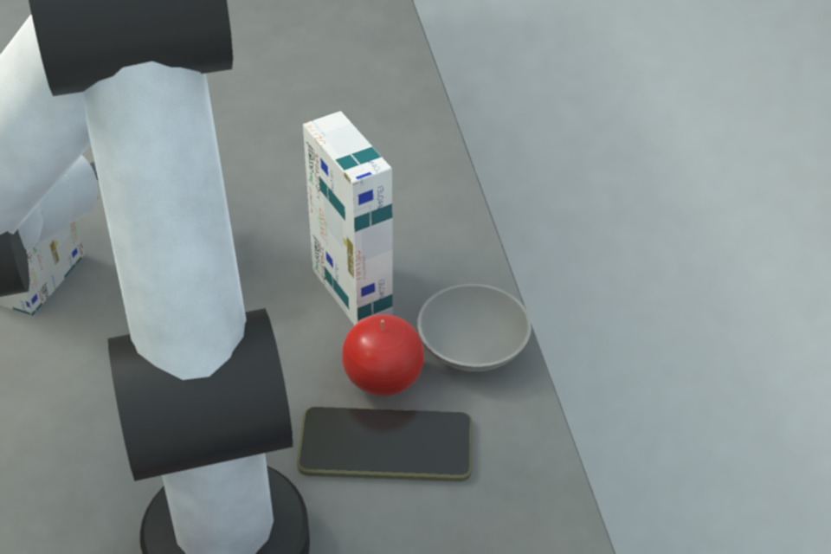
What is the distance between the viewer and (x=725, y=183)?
2.30 m

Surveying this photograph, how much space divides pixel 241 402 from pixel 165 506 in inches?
7.99

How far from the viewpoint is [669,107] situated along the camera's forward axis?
2472mm

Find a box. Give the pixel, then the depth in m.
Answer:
[350,216], 1.027 m

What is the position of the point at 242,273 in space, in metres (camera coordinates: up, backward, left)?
(0.004, -1.169, 0.167)

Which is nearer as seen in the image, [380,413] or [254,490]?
[254,490]

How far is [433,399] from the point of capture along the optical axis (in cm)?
105.9

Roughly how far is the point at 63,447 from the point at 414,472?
0.30m

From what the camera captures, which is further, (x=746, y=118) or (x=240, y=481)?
(x=746, y=118)

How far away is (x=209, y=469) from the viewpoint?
2.677ft

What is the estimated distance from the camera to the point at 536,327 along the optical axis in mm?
2029

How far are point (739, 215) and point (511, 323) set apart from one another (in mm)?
1249

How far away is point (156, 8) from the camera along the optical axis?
0.67 metres

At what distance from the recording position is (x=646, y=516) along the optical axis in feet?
5.78

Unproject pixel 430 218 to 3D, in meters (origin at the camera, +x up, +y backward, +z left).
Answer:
(0.059, -1.229, -0.015)

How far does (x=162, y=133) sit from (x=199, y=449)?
208 mm

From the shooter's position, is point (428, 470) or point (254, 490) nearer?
point (254, 490)

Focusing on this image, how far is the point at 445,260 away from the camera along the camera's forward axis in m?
1.18
